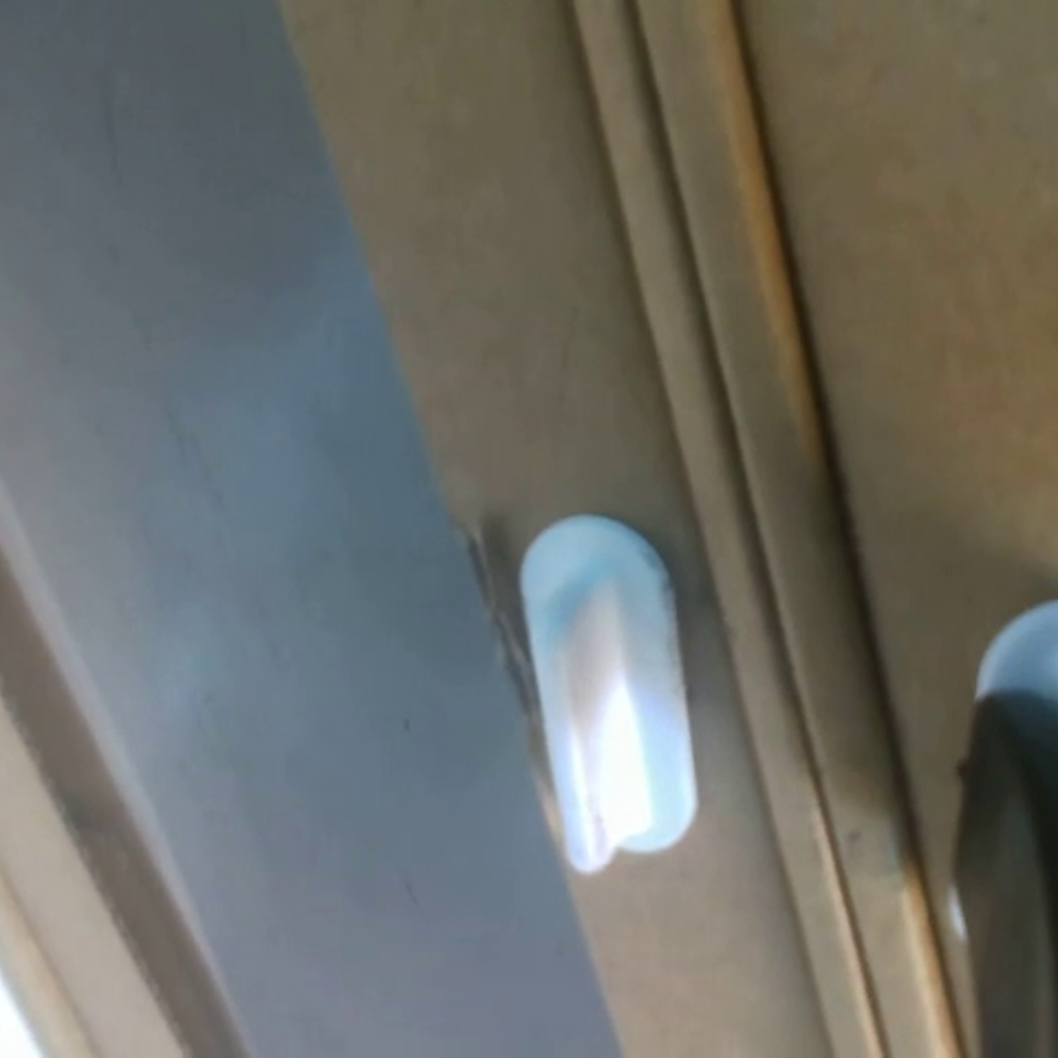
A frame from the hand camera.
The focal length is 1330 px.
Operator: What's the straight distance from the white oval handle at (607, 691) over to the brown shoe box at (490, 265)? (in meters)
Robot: About 0.041 m.
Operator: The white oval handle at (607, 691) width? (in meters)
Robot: About 0.014 m.
